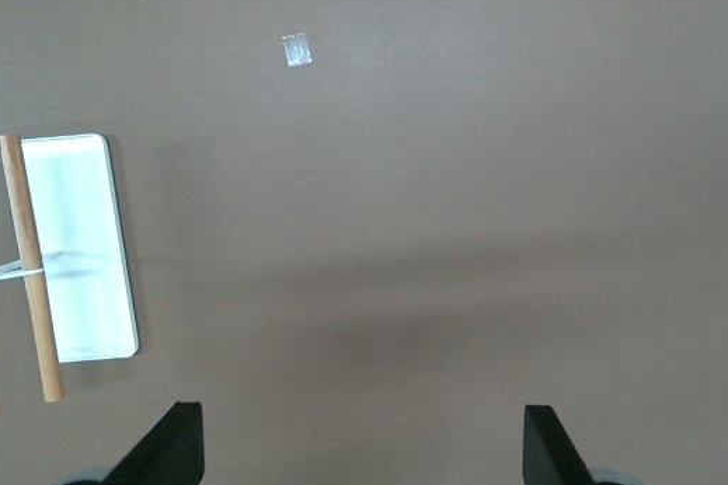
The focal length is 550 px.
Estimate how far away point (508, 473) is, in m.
0.610
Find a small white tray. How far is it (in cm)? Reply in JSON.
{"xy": [69, 167], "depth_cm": 56.2}
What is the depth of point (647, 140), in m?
0.562
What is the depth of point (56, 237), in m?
0.572
